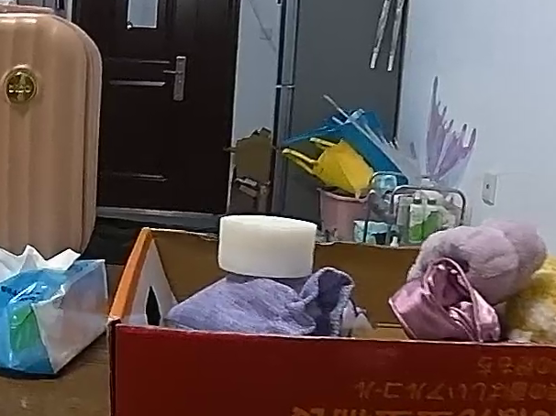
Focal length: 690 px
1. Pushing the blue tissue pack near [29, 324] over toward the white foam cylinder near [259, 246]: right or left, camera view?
right
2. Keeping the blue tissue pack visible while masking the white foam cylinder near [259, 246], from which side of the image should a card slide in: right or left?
right
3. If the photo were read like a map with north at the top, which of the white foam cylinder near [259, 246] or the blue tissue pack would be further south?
the blue tissue pack
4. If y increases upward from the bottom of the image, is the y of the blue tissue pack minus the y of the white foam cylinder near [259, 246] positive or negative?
negative
